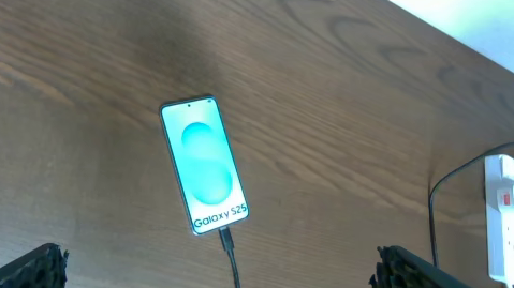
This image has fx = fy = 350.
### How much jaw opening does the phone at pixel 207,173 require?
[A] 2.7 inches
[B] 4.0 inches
A

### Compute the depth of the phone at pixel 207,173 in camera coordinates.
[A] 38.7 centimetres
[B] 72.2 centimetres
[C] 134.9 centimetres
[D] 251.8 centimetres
A

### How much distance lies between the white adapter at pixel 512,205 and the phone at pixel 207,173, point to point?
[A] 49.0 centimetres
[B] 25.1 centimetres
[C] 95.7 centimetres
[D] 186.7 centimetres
A

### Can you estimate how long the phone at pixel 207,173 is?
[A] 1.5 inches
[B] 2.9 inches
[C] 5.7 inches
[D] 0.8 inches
C

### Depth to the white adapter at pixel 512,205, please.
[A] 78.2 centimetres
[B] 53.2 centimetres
B

